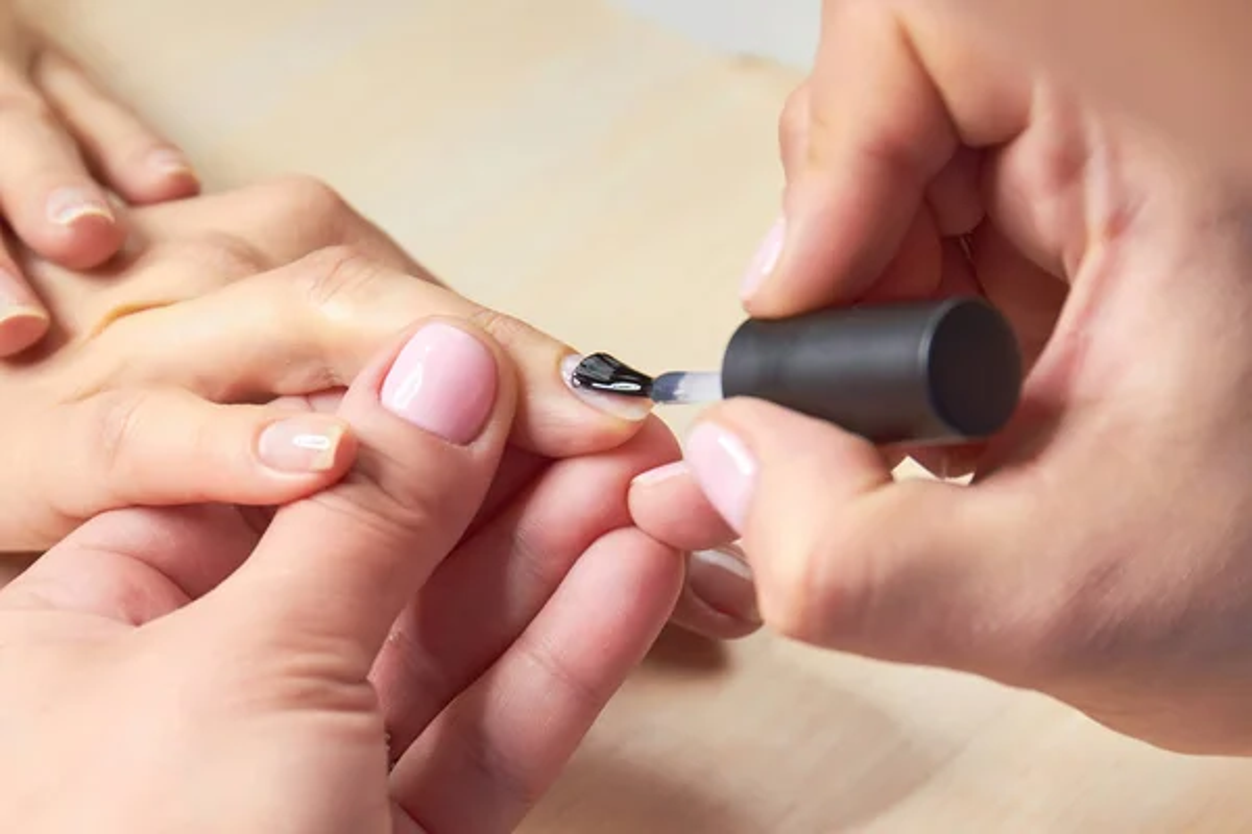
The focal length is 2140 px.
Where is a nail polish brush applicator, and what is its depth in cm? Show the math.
Pixel: (856, 370)
Edge pixels: (572, 374), (1019, 370)
Span in the image = sqrt((1019 - 572)^2 + (374 - 370)^2) = 447 px
Real span: about 4.9 cm
Distance = focal length * real span / span in the image = 2140 * 4.9 / 447 = 23.5 cm
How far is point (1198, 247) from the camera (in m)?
0.244
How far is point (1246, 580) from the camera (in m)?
0.241
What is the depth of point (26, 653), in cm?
27.3
